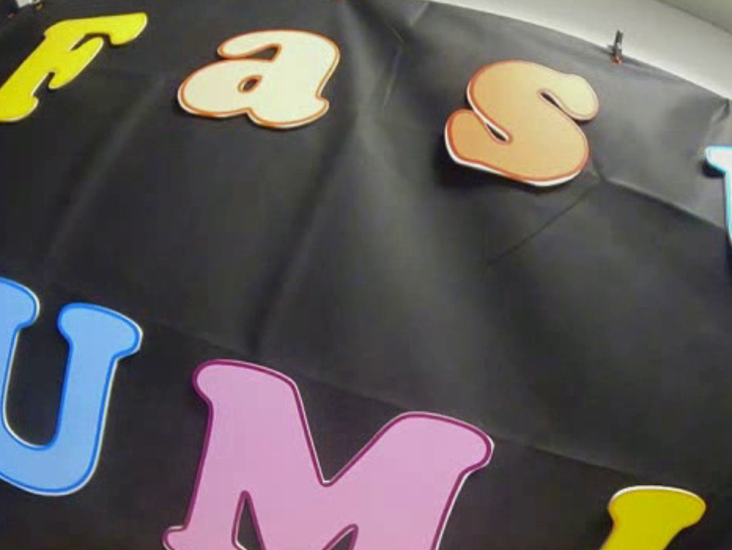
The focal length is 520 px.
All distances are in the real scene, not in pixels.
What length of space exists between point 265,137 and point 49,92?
386 millimetres

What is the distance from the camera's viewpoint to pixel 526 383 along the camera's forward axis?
1.835ft

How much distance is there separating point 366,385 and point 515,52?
647mm

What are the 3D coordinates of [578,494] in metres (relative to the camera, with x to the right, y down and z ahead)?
(0.259, 0.297, 0.525)

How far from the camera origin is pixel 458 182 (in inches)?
25.34

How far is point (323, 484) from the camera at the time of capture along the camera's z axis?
52.7 centimetres

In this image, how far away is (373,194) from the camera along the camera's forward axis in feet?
2.068

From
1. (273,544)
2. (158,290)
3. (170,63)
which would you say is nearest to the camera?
(273,544)

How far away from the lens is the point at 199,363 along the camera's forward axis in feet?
1.852

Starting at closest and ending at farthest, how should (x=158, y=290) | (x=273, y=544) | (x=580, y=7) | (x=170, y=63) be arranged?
(x=273, y=544)
(x=158, y=290)
(x=170, y=63)
(x=580, y=7)

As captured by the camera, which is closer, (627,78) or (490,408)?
(490,408)

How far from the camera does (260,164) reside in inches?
25.28

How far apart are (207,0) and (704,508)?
1195 millimetres

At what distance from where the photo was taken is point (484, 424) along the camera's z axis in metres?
0.546

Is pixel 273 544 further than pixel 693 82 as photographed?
No

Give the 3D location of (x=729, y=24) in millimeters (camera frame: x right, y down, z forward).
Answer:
(1299, -1182, 1332)

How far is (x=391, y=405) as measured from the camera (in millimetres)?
550

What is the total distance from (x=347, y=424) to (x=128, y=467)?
0.287 meters

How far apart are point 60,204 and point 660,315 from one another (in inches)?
32.76

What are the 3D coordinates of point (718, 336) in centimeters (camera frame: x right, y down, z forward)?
(47.5, 7.5, 56.4)

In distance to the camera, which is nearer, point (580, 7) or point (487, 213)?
point (487, 213)

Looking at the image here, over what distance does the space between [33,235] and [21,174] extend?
0.111 m

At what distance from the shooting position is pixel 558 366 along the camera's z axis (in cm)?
56.3
